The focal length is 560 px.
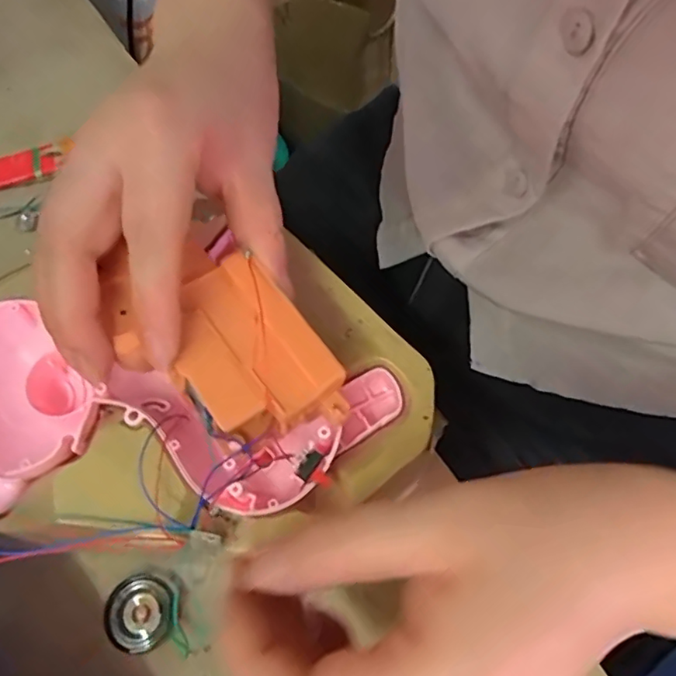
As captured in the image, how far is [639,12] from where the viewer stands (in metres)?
0.15

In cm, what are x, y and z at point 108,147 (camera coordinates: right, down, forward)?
(-7.4, -6.1, 17.6)

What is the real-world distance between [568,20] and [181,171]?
12.1cm

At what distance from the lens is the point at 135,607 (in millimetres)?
215

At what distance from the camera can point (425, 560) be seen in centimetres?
14.5

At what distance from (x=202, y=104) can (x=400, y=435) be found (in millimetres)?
134

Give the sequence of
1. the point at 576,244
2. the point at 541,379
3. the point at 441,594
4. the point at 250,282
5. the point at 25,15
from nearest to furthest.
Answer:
the point at 441,594, the point at 250,282, the point at 576,244, the point at 541,379, the point at 25,15

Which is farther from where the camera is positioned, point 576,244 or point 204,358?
point 576,244

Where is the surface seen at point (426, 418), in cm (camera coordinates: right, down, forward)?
(3.3, 3.1, 21.9)

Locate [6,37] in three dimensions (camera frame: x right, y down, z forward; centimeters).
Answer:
(-23.0, -20.8, 37.6)

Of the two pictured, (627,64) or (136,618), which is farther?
(136,618)

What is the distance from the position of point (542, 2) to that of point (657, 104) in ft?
0.15

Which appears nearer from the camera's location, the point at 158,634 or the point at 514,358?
the point at 158,634

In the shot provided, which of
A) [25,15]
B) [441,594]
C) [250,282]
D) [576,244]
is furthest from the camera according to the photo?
[25,15]

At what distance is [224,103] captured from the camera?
188 mm

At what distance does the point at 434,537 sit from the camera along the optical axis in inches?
5.85

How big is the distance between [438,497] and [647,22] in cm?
13.7

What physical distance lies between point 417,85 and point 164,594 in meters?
0.26

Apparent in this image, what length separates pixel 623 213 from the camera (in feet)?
0.67

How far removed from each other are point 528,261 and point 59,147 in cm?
26.4

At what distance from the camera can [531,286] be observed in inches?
9.81

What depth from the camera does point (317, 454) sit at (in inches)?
7.77

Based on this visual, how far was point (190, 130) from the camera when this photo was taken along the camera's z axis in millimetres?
174
